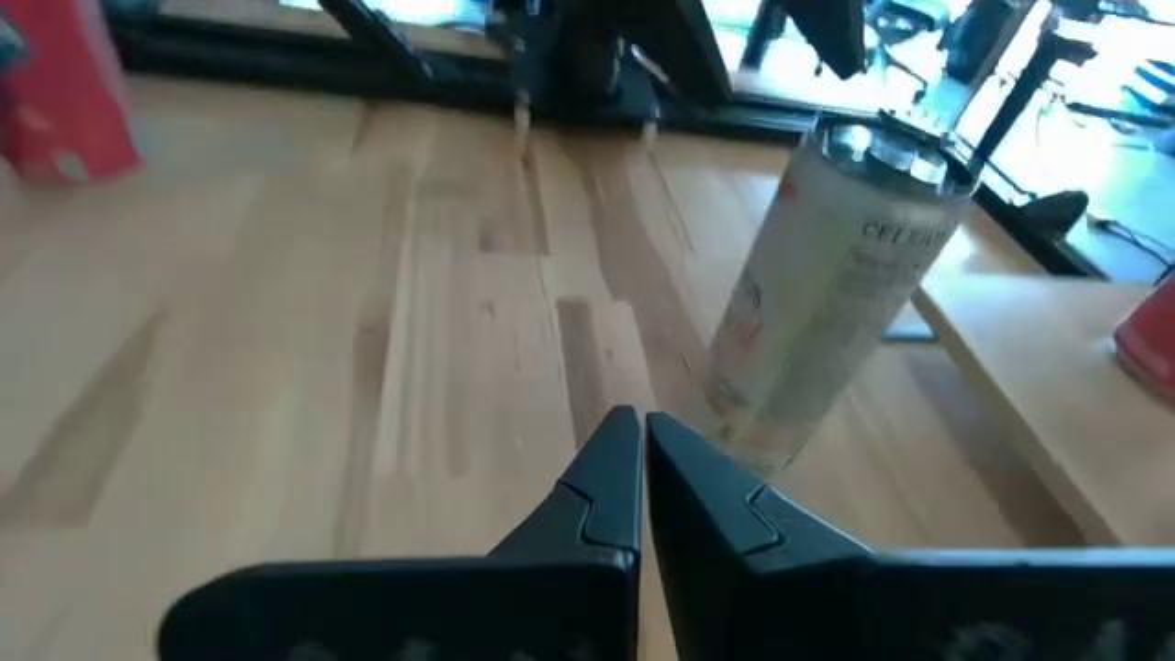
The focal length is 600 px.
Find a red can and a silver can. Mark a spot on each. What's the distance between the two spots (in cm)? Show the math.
Red can: pixel (1144, 333), depth ~ 31.1 cm
Silver can: pixel (871, 201), depth ~ 17.3 cm
Difference across the image ~ 21.2 cm
Depth difference = 31.1 - 17.3 = 13.8 cm
Total distance = sqrt(difference across the image**2 + depth difference**2) = sqrt(21.2**2 + 13.8**2) = 25.3 cm
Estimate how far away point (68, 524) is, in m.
0.210
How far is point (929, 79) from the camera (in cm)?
343.8
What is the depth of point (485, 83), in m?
0.479
